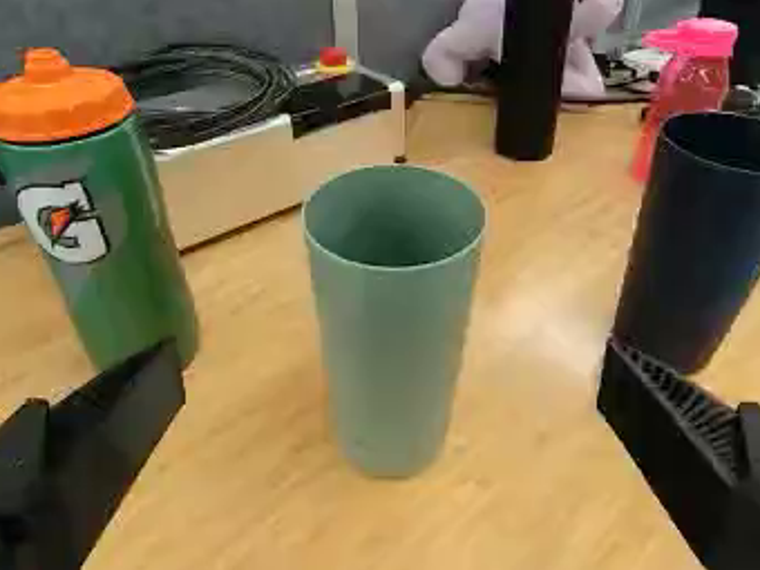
If the arm on the image's left takes whichever of the two is further left, which does it take, the bottle seen at column 117, row 240 or the green cup?
=> the bottle
To slide the green cup toward the dark mug, which way do I push it, left or right, from the camera's view?
=> right
If the image is given a quarter turn counterclockwise, would the dark mug end up above or below the bottle seen at column 117, row 240?
=> above
